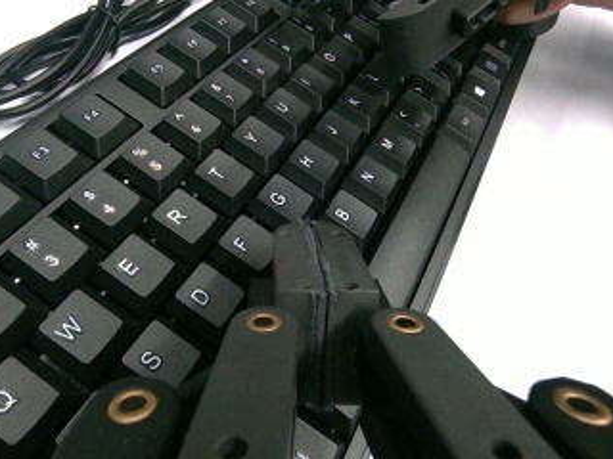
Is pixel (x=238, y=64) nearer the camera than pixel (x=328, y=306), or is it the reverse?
pixel (x=328, y=306)
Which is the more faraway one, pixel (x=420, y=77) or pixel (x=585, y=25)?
pixel (x=585, y=25)
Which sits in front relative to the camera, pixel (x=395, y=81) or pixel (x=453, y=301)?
pixel (x=453, y=301)
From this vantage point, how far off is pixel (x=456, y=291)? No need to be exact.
151 millimeters
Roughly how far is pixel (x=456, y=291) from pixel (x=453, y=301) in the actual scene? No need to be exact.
5 millimeters
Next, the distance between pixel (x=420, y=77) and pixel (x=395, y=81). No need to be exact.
15 millimeters
